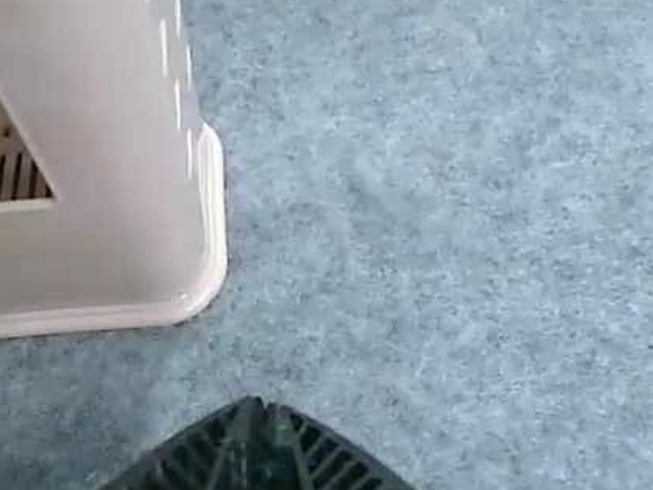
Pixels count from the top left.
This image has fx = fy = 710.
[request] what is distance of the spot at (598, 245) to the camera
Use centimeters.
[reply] Depth: 20.2cm.
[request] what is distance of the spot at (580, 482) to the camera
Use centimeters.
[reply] Depth: 16.7cm.
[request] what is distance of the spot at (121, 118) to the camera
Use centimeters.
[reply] Depth: 12.5cm.
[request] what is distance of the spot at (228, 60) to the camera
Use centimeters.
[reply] Depth: 23.9cm.
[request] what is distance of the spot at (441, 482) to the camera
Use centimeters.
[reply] Depth: 16.6cm.
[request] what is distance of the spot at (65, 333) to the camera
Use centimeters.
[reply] Depth: 18.6cm.
